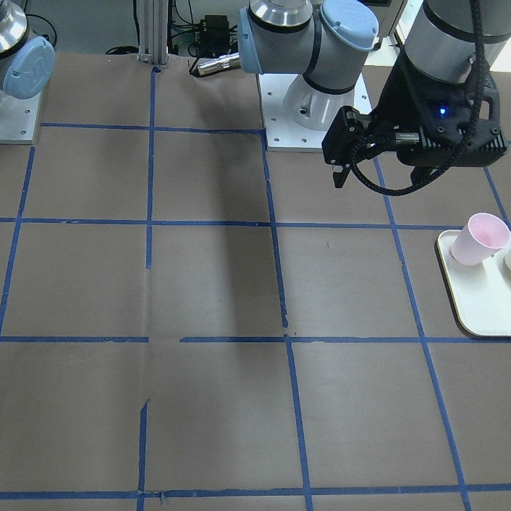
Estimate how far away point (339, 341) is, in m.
0.868
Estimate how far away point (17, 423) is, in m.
0.775
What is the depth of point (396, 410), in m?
0.810
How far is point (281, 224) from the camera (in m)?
0.983
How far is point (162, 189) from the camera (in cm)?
100.6
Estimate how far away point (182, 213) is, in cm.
98.6
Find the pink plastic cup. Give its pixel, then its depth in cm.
(483, 234), 93.9 cm
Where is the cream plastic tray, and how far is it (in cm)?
(484, 296), 92.2 cm
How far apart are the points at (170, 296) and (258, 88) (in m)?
0.562
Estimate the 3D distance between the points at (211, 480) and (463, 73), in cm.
61.1
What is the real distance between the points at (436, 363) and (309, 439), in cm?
26.5
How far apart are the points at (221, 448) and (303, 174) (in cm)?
57.3
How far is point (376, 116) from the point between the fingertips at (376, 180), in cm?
10.5
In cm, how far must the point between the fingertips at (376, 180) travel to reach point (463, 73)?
18.2
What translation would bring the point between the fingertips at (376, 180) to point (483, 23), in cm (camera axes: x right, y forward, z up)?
0.1, -20.9, 8.2
